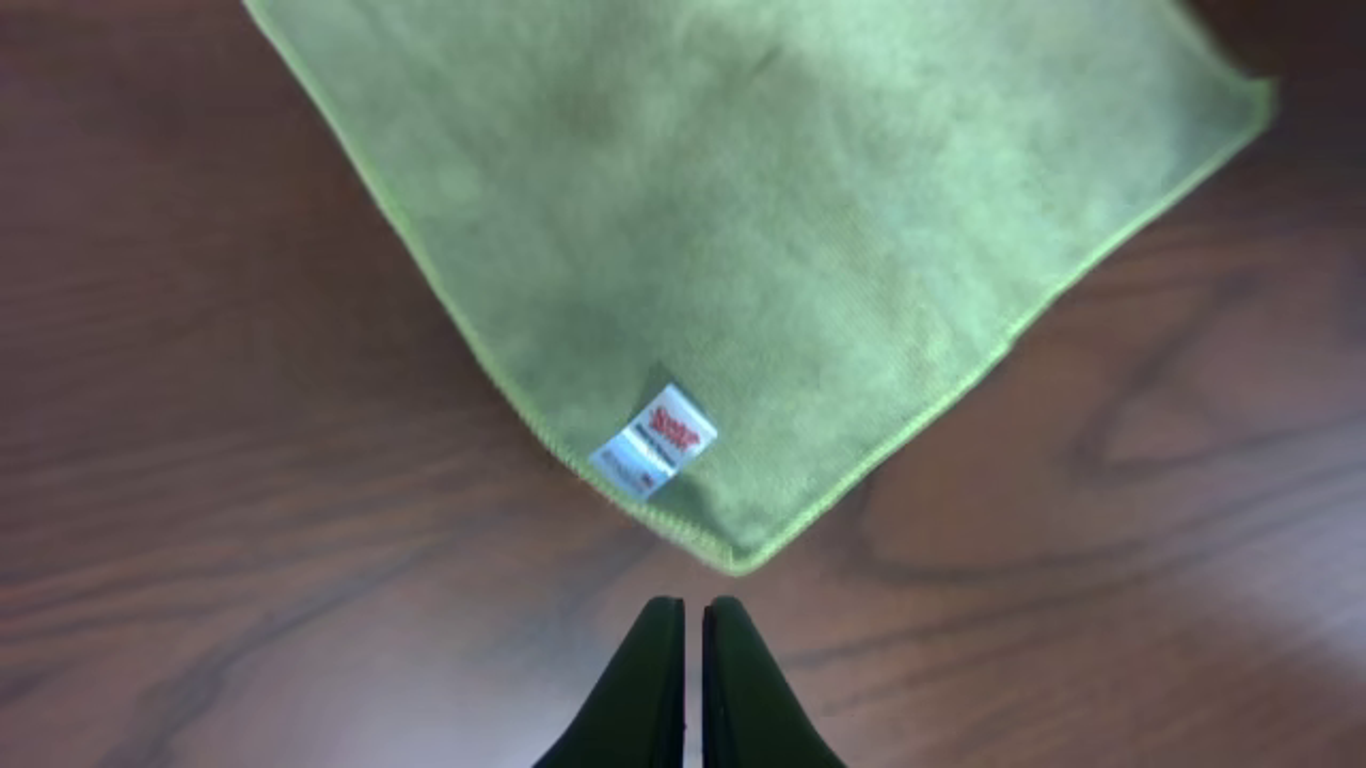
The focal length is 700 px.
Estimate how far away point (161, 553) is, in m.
0.187
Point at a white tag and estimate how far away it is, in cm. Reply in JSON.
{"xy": [666, 436], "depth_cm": 21.4}
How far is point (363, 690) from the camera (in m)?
0.192
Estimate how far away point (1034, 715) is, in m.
0.227
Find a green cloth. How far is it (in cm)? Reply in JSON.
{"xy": [760, 201], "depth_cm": 22.8}
